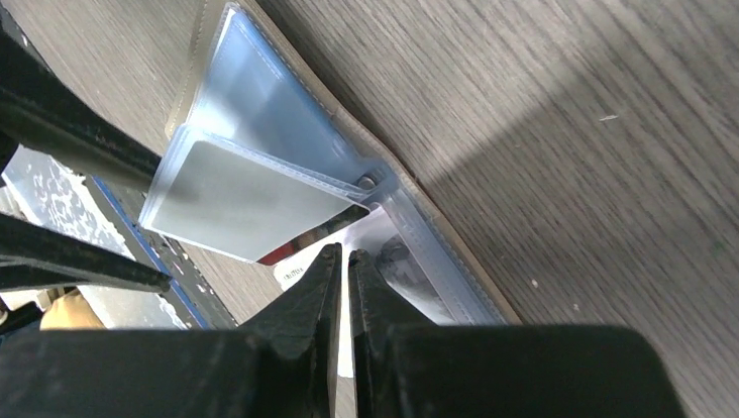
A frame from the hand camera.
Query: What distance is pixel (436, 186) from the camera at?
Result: approximately 129 mm
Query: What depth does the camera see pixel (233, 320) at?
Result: approximately 301 mm
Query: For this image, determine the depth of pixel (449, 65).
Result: approximately 108 mm
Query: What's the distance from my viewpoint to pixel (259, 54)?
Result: approximately 132 mm
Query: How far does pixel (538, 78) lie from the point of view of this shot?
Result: approximately 96 mm
